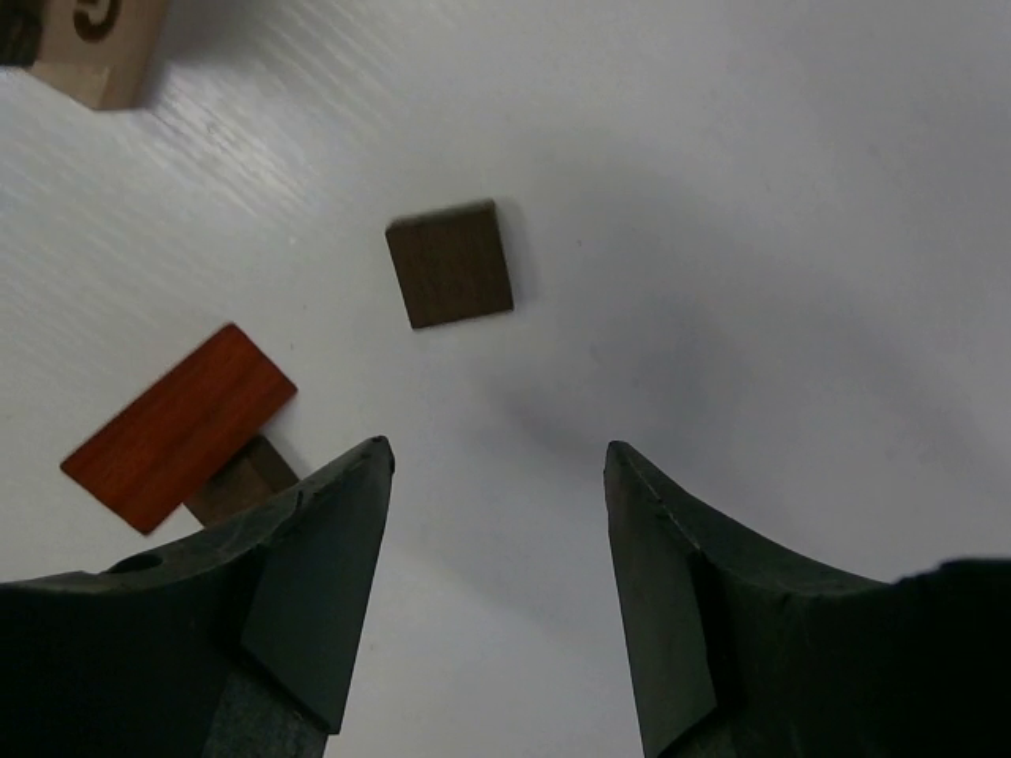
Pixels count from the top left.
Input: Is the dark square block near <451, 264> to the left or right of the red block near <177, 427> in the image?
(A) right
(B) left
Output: A
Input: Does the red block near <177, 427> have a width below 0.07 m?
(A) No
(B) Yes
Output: B
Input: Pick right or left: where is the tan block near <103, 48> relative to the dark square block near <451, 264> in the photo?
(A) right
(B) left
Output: B
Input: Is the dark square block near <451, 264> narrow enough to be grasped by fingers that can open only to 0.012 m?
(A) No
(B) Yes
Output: A
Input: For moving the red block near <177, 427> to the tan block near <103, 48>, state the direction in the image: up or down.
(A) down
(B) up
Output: B
